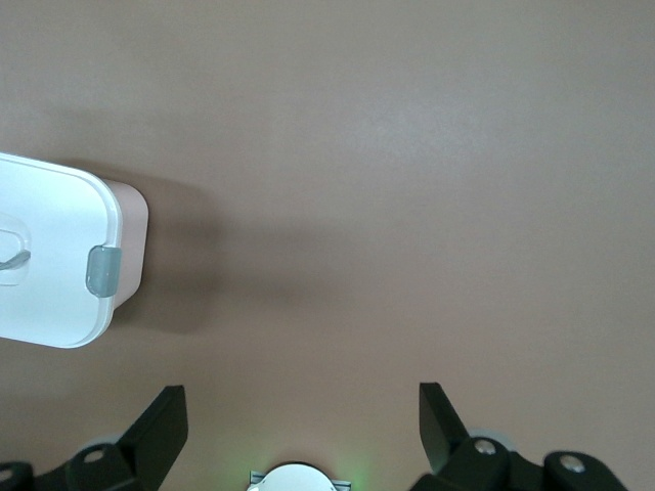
### I want to know how far the spot at x=161, y=297 is from the camera. Use metres. Round it. Number only.
0.67

### how far between the box @ x=50, y=267 and the spot at x=132, y=415
Use metres. Round it. Number only.
0.36

### Looking at this photo, what's the depth of the box @ x=50, y=267 in metres? Round it. Number only.
0.50

### distance from camera to the spot at x=289, y=437 in metres? Round it. Number only.
0.71

### What's the z-distance of the spot at x=307, y=288 from the camera in metres? Round it. Number only.
0.66

